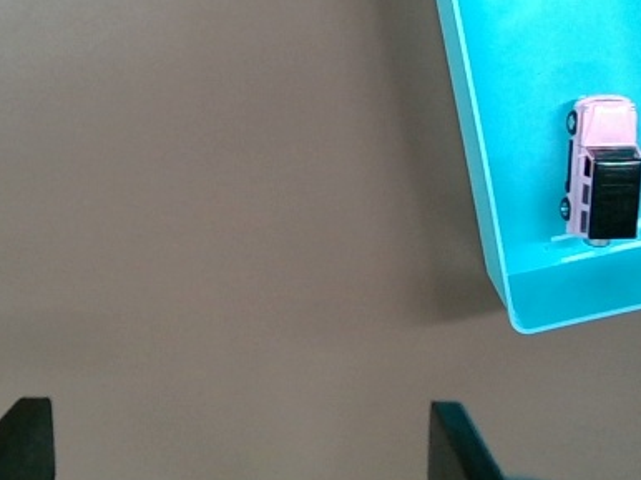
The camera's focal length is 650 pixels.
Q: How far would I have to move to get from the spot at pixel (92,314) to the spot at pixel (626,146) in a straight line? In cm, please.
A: 52.0
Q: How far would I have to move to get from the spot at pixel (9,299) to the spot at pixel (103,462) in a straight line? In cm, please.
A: 19.7
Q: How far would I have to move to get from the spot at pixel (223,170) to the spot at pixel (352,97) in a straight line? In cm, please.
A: 13.7
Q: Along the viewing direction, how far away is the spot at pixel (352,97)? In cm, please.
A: 57.8
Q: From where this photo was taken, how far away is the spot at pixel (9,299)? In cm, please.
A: 62.5
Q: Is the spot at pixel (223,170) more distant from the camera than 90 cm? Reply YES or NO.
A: NO.
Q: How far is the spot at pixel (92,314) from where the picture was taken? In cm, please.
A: 63.1
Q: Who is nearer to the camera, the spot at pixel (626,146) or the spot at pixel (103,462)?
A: spot at pixel (626,146)
